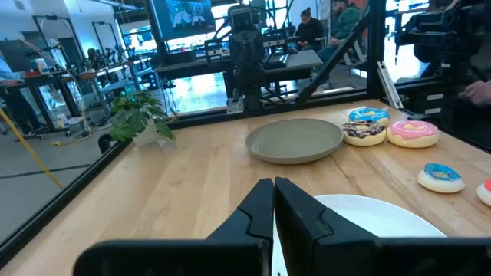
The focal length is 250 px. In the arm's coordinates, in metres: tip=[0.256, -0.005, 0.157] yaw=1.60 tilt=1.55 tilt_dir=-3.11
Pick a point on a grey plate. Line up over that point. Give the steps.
Grey plate: pixel (294, 139)
Where the gripper would land: below the picture
Gap right in the picture ≈ 0.070 m
Gap up in the picture ≈ 0.409 m
Picture right, in the arm's axes = (cos(yaw), sin(yaw)) = (cos(1.60), sin(1.60)) = (-0.029, 1.000)
Picture up, in the arm's axes = (-sin(yaw), cos(yaw)) = (-1.000, -0.029)
Move = gap right * picture right + gap up * picture up = 0.070 * (-0.029, 1.000) + 0.409 * (-1.000, -0.029) = (-0.411, 0.058) m
Goal = tip + move = (0.256, -0.005) + (-0.411, 0.058) = (-0.155, 0.053) m
Length of the move = sqrt((-0.411)^2 + 0.058^2) = 0.415 m
Already lined up (within 0.02 m)? 0.415 >= 0.02, so no
